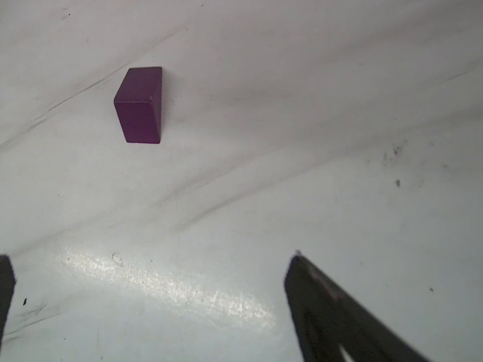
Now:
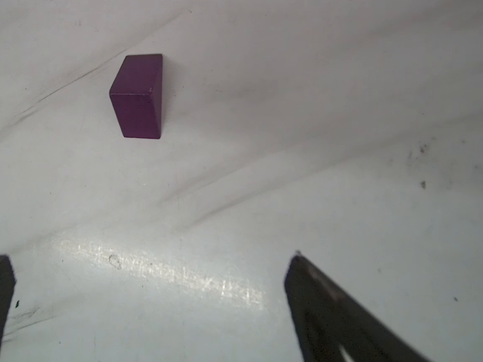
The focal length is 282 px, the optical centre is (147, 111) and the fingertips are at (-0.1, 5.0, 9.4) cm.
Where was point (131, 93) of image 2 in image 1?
[133, 101]
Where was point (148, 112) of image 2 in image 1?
[149, 118]
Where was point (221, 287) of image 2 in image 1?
[217, 282]
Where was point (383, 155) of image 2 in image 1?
[363, 155]
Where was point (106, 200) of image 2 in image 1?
[109, 201]
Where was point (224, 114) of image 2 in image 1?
[218, 120]
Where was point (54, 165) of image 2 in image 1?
[62, 168]
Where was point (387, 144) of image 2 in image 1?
[367, 145]
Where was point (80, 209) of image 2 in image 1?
[86, 210]
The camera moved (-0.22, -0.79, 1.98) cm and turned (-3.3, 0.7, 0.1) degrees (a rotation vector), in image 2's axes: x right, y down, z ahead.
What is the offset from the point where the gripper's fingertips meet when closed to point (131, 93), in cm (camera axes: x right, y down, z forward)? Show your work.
Same point in image 1: (133, 101)
Lens distortion: small
With the camera's turn undone = (133, 101) rotated by (3.3, -0.7, -0.1) degrees = (129, 85)
Parallax in y = 85 - 93 = -8 px, too small to triangulate
Depth by eye ≈ 17.9 cm
Right of the camera ≈ -1.1 cm
Down from the camera ≈ -1.0 cm
From the fingertips = (right, down, depth) - fingertips = (-1.1, -1.0, 17.9) - (-0.1, 5.0, 9.4) = (-1.0, -6.0, 8.5) cm
Between the fingers? no
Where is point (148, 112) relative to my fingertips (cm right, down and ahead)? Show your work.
Same point in image 1: (149, 118)
Lens distortion: small, but non-square pixels can throw off triangulation
Depth by eye ≈ 18.7 cm
Right of the camera = (x - centre x) × depth / focal length = (148 - 147) × 18.7 / 282 = 0.1 cm
Down from the camera = (y - centre y) × depth / focal length = (112 - 111) × 18.7 / 282 = 0.1 cm
From the fingertips = (right, down, depth) - fingertips = (0.1, 0.1, 18.7) - (-0.1, 5.0, 9.4) = (0.2, -4.9, 9.3) cm
Between the fingers? no
